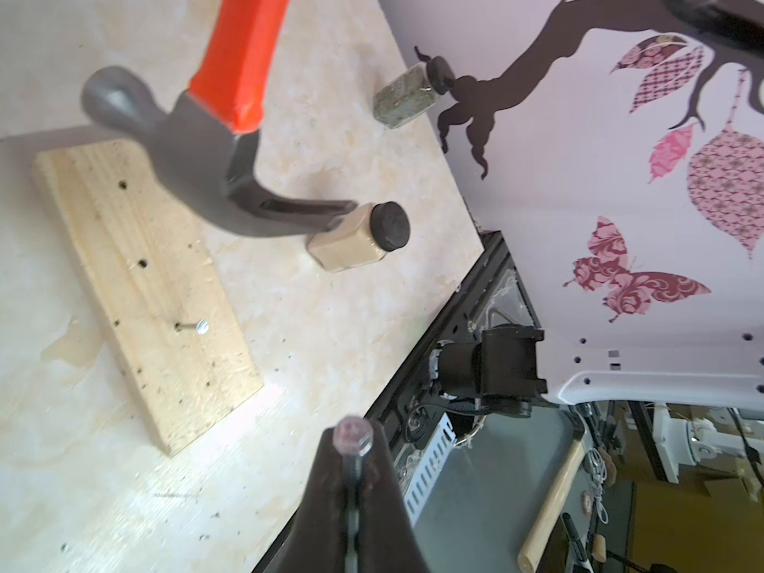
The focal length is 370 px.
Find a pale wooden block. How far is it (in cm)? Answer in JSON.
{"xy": [134, 234], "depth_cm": 25.3}
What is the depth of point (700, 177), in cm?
50.6
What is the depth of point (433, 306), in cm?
52.8
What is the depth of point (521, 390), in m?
0.375
